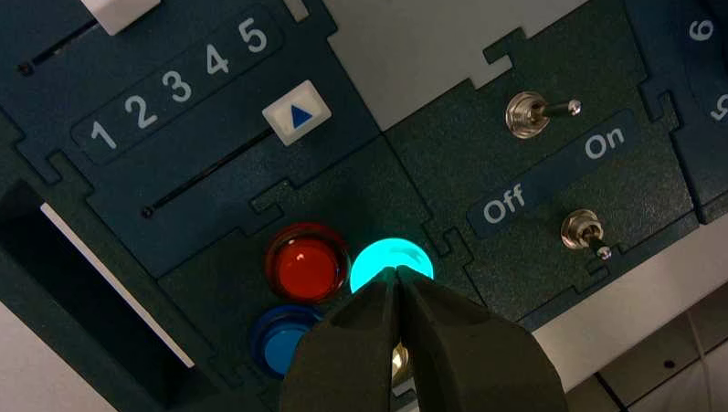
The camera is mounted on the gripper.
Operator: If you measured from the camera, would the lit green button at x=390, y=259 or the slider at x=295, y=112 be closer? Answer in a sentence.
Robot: The nearer one is the slider.
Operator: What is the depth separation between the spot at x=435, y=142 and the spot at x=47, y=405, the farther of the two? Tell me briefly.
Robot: Roughly 75 mm.
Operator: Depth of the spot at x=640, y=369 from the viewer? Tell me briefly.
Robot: Looks like 396 mm.
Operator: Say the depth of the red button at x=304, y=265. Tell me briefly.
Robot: Estimated at 143 mm.
